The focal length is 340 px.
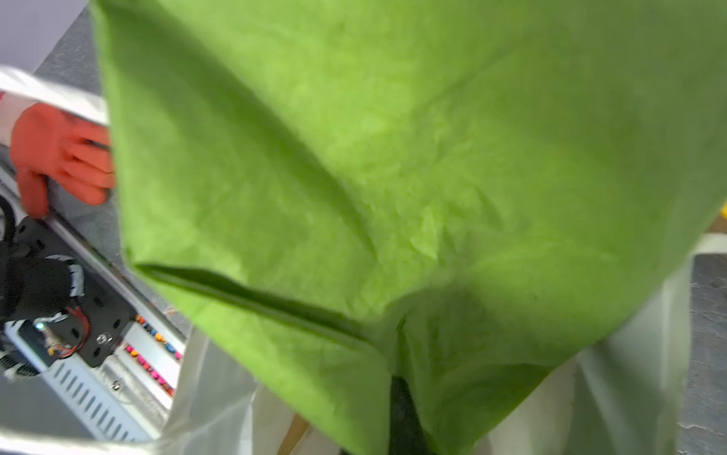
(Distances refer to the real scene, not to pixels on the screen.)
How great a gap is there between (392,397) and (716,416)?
39.5cm

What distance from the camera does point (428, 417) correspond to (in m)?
0.09

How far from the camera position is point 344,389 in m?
0.07

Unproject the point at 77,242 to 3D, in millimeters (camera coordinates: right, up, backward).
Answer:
(-347, -15, -437)

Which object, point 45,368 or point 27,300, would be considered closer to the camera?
point 27,300

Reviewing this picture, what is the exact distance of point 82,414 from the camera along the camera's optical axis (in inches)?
16.11

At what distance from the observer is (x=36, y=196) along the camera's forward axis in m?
0.45

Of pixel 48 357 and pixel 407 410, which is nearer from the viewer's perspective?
pixel 407 410

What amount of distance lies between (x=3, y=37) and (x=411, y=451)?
69.2 centimetres

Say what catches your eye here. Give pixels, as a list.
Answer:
- crumpled bright-green paper sheet (416, 149)

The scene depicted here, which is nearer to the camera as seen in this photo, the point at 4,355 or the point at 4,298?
the point at 4,298

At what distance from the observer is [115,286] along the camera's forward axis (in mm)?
423

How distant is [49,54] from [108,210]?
10.05 inches

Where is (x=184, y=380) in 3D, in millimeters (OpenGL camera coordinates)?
(-53, -42, -107)

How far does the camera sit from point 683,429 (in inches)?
11.85

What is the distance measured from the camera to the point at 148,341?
408mm

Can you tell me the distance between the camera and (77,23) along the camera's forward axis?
494mm

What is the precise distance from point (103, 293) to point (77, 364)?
0.08 meters
